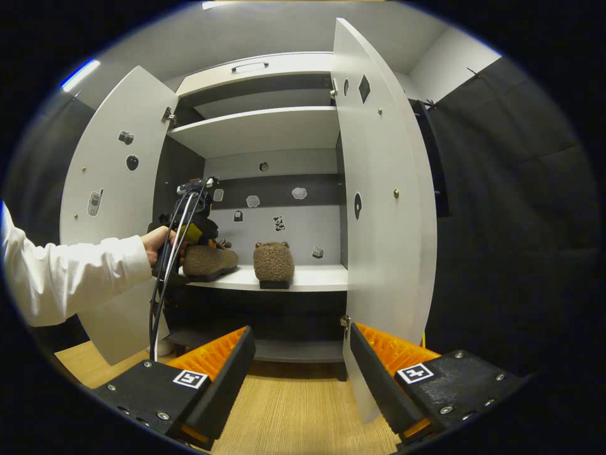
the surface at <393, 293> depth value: 16.2 centimetres
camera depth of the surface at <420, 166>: 12.3 centimetres
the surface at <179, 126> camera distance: 46.7 centimetres
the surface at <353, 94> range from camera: 24.9 centimetres
